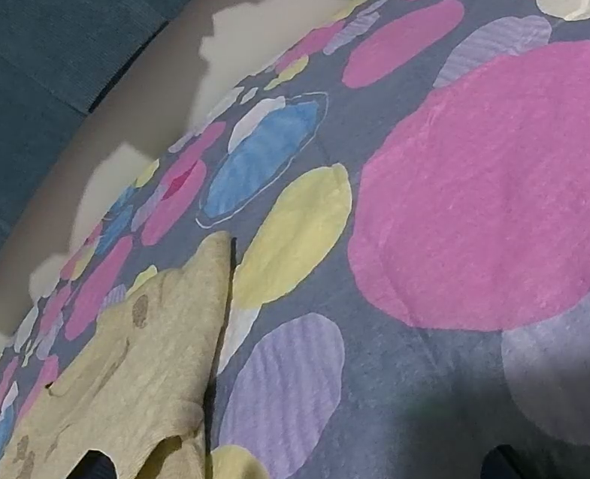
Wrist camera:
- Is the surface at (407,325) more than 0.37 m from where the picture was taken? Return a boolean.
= false
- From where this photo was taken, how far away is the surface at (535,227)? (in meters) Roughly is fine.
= 0.14
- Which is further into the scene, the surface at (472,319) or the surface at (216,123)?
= surface at (216,123)
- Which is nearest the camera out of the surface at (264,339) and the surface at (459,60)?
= surface at (264,339)
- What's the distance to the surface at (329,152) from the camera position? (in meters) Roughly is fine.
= 0.30
